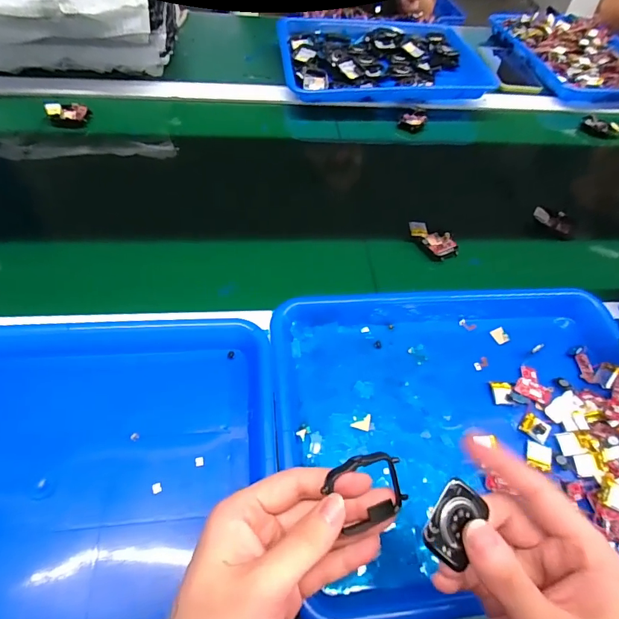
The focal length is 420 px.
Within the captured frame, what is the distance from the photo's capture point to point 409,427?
34.8 cm

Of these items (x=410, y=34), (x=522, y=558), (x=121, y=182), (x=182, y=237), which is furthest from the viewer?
(x=182, y=237)

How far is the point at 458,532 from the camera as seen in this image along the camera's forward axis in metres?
0.211

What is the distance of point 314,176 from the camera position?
1.258 metres

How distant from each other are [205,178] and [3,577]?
3.458 ft

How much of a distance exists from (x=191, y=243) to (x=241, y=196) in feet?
0.694

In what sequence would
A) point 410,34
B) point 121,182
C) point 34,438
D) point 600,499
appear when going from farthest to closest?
point 121,182 → point 410,34 → point 34,438 → point 600,499

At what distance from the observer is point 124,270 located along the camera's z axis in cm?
122.0

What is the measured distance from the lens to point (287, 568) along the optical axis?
0.649 ft

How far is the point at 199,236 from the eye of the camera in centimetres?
129.4

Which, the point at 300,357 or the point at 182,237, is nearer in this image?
the point at 300,357

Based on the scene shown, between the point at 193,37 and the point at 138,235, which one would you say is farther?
the point at 138,235

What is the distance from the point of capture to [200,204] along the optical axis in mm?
1264

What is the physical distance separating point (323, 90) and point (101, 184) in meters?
0.731

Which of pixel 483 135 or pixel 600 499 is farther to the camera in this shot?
pixel 483 135

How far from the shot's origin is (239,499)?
0.225 metres

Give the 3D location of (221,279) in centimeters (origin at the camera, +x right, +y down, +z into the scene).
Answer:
(-29.4, -10.0, 139.2)

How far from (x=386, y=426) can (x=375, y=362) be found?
59 millimetres

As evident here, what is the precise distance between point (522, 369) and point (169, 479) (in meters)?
0.397

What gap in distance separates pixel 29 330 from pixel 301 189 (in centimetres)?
97.5

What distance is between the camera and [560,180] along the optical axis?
135.1cm

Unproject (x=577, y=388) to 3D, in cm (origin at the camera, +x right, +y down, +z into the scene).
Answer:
(24.7, 7.3, 38.5)

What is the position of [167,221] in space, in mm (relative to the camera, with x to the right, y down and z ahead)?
(-424, -262, 1243)
